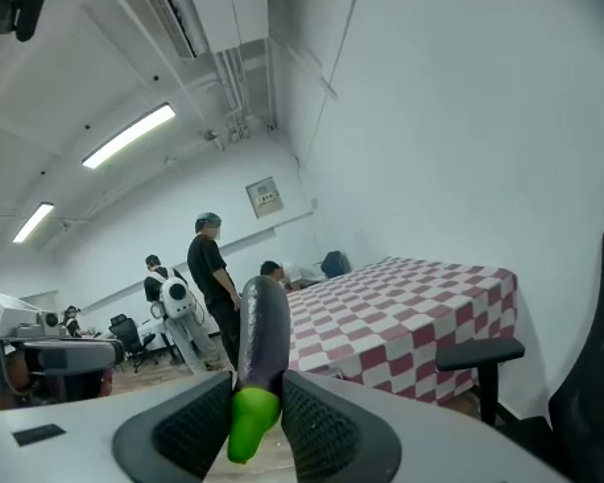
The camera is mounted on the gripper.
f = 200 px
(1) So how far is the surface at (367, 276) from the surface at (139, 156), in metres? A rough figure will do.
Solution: 3.47
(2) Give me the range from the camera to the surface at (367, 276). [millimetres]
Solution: 1297
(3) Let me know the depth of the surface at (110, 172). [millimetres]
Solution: 2244
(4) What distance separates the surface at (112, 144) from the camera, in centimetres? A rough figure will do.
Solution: 146
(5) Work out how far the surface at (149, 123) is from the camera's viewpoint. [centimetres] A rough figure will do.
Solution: 157
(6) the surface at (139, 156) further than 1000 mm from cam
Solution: Yes
